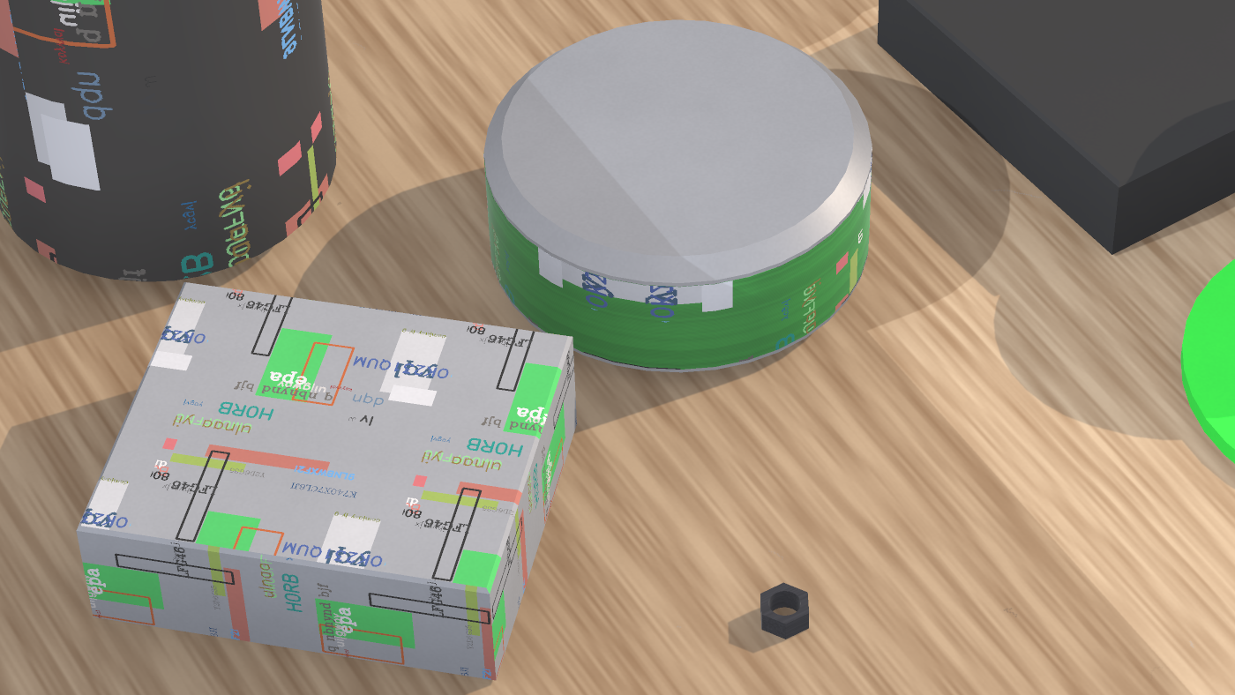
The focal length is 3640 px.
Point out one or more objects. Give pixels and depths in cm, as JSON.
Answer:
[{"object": "nut", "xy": [784, 600], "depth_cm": 74.2}]

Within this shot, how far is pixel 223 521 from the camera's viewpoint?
726 millimetres

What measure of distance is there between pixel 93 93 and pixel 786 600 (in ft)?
0.595

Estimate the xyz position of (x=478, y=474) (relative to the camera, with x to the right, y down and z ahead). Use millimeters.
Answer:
(-28, 26, 734)

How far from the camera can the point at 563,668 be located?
0.734 metres

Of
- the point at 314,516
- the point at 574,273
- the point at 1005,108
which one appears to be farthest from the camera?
the point at 1005,108

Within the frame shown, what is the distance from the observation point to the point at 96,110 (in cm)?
77.2

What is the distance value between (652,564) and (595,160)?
93mm

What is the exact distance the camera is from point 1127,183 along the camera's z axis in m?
0.799

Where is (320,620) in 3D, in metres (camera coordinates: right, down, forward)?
(-0.060, 0.055, 0.730)

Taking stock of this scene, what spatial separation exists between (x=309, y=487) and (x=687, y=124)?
12.6 cm

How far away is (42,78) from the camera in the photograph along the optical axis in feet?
2.525

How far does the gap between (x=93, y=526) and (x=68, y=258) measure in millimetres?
101

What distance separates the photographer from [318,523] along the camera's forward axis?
0.725 meters

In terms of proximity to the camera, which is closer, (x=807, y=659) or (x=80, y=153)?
(x=807, y=659)

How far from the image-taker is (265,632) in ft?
2.416

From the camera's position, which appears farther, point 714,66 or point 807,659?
point 714,66

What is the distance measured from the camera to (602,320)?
78.0 centimetres
